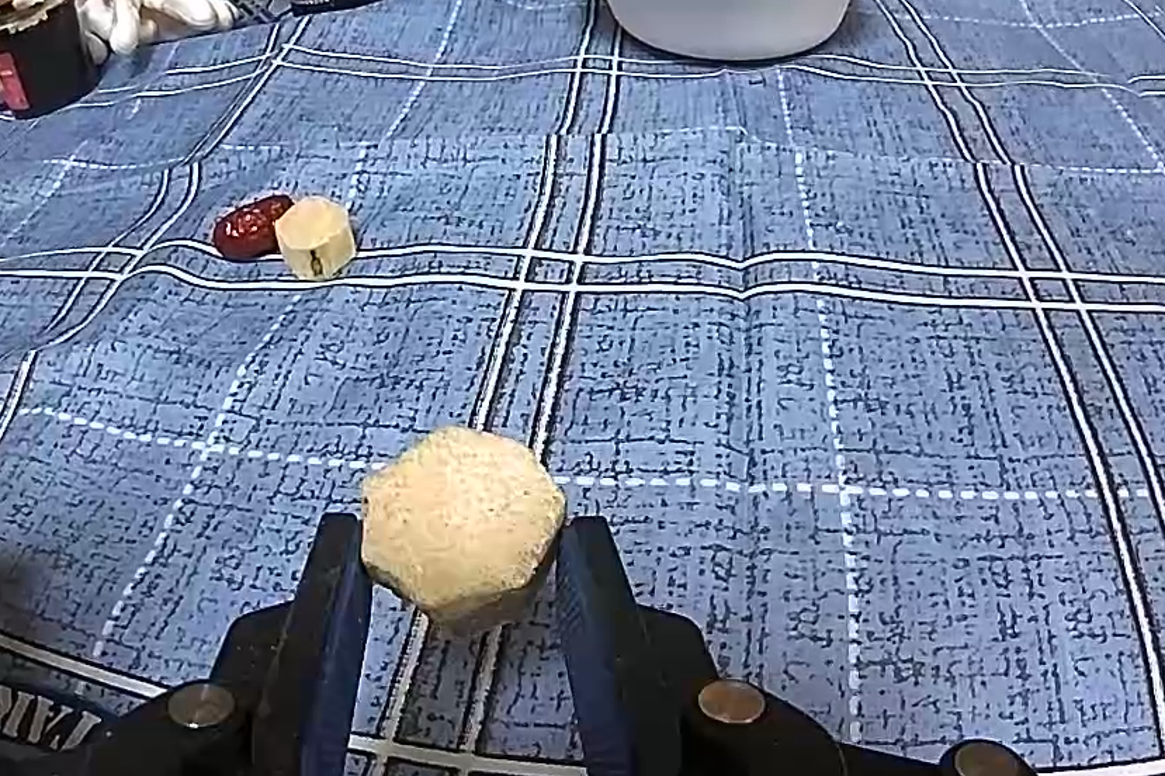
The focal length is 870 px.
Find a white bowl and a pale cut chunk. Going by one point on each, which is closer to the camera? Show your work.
White bowl: at (711, 13), depth ≈ 32.8 cm
Pale cut chunk: at (461, 520), depth ≈ 11.4 cm
Depths: 11.4 < 32.8
Closer: pale cut chunk
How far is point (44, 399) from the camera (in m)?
0.238
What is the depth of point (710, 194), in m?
0.274
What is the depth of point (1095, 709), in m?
0.121
